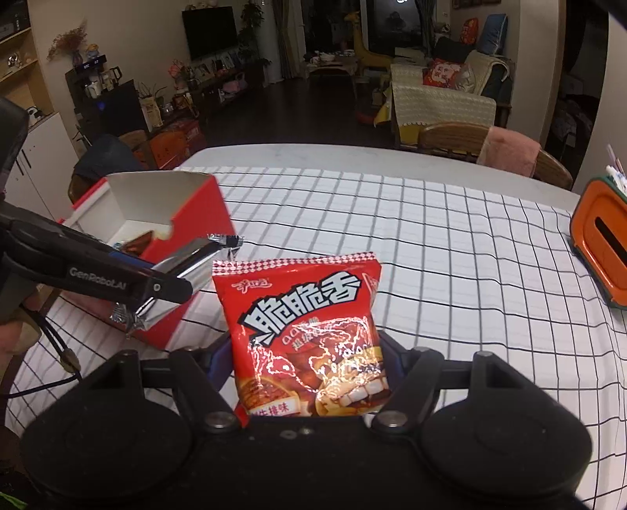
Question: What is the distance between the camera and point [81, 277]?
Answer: ~4.4 in.

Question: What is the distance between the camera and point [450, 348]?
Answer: ~10.9 in.

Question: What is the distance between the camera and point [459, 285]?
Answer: ~12.9 in.

